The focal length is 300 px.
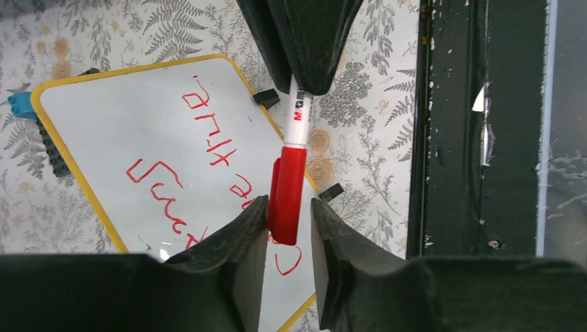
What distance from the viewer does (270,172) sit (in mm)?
337

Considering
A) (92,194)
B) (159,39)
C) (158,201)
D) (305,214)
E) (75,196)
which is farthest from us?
(75,196)

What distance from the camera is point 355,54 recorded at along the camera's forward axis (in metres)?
0.373

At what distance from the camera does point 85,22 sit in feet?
1.464

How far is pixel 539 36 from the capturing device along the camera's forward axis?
1.083 feet

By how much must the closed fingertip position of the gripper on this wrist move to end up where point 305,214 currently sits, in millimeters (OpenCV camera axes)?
(14, 33, 191)

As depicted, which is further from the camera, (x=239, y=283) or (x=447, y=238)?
(x=447, y=238)

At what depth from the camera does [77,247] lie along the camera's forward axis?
465 mm

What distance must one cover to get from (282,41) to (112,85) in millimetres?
245

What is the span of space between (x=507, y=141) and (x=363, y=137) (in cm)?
16.2

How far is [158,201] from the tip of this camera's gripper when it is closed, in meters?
0.164

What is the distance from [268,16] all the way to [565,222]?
0.402 metres

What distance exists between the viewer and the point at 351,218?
1.251ft

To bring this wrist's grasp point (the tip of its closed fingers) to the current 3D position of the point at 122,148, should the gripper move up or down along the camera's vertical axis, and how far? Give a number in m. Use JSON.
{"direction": "up", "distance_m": 0.037}

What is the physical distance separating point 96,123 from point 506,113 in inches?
16.80

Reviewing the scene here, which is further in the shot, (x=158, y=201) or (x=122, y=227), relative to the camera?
(x=158, y=201)

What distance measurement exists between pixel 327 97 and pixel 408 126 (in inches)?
4.19

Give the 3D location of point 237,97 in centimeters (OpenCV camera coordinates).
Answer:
(-6.9, -8.7, 35.8)

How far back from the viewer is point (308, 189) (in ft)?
1.168

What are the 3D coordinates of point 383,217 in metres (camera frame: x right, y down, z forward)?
(0.111, 0.061, 0.374)

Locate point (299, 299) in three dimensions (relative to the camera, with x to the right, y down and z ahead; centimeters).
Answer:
(0.4, 12.9, 29.3)

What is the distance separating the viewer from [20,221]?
0.484 meters

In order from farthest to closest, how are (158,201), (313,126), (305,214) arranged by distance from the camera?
1. (313,126)
2. (305,214)
3. (158,201)

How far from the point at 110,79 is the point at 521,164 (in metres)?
0.448

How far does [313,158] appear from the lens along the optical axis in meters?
0.387

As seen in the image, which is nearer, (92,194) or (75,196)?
(92,194)

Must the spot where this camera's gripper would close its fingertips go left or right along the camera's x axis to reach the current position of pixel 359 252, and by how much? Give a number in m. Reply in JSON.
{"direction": "right", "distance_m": 0.020}
